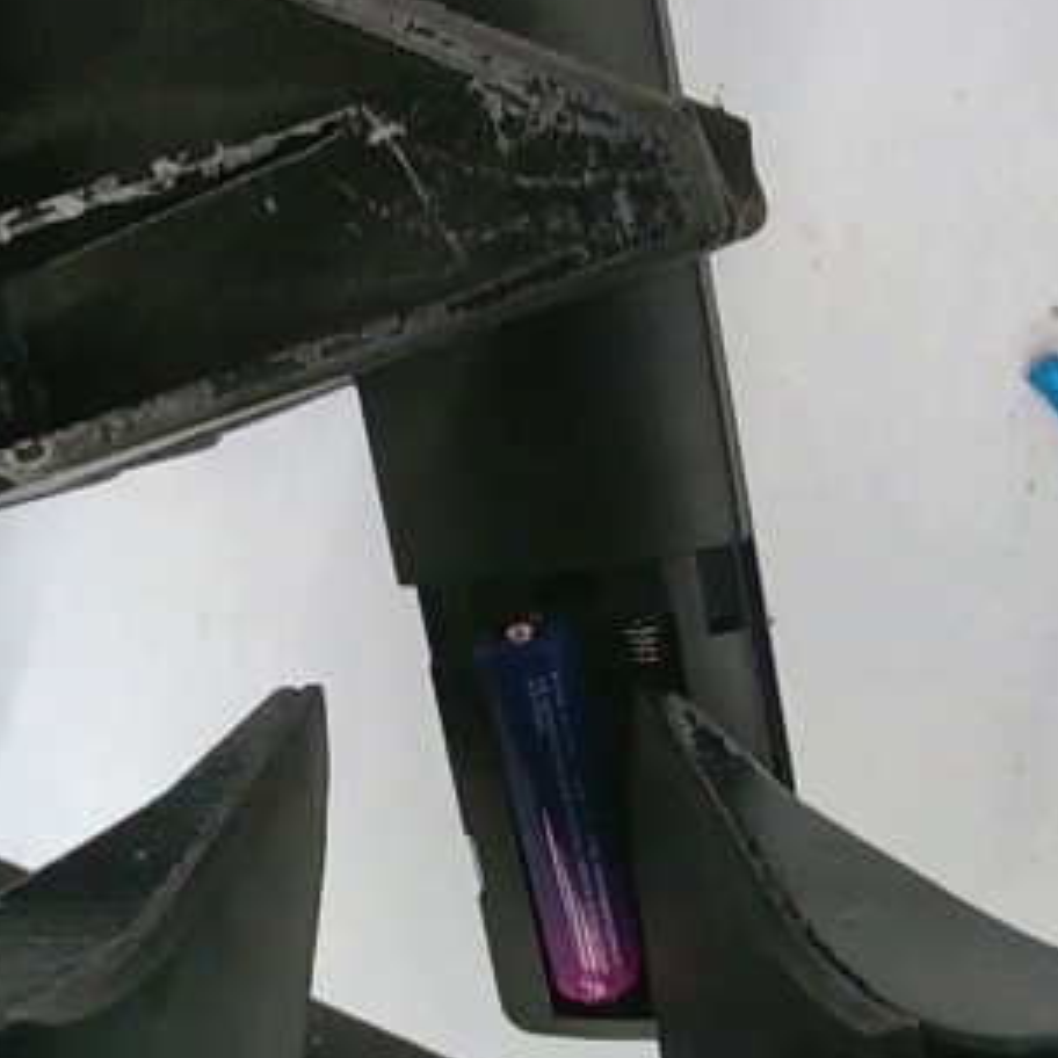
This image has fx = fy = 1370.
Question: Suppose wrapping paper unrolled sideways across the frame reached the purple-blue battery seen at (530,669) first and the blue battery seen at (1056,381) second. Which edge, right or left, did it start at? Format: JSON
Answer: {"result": "left"}

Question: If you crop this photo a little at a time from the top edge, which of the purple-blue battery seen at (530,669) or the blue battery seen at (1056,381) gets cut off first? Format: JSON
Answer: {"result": "the blue battery"}

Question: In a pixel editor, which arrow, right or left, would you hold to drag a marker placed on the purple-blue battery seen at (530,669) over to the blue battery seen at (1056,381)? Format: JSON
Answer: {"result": "right"}

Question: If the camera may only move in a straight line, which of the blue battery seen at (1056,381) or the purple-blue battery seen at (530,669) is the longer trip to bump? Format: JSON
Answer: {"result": "the blue battery"}

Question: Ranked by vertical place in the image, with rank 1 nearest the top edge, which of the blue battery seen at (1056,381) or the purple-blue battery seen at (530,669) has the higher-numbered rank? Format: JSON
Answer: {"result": "the purple-blue battery"}

